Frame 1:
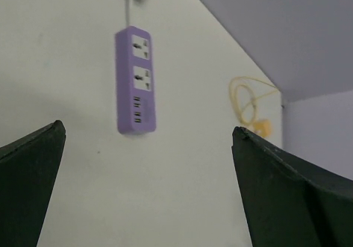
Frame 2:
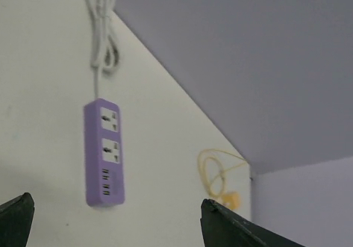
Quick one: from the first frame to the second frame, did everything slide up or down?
down
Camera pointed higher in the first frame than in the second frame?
no
